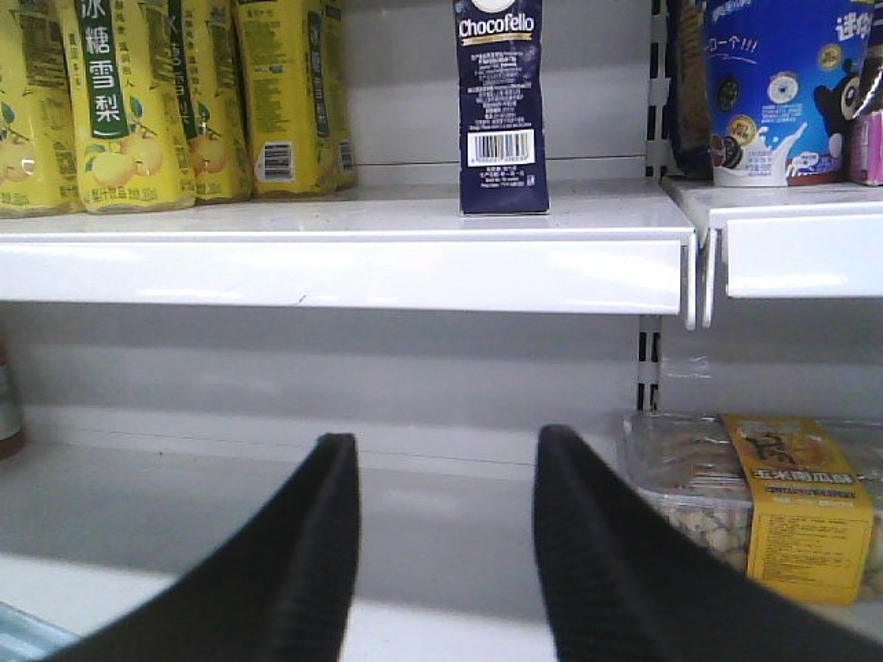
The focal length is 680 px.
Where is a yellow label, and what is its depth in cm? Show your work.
Pixel: (814, 509)
Edges: (753, 514), (867, 497)
Size in the image = √((867 − 753)² + (514 − 497)²) = 115 px
Physical size ≈ 7.3 cm
Distance = focal length × physical size ÷ size in the image = 680 × 7.3 ÷ 115 = 43.2 cm
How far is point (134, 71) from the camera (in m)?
0.410
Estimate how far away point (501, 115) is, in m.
0.313
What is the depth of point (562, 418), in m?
0.653
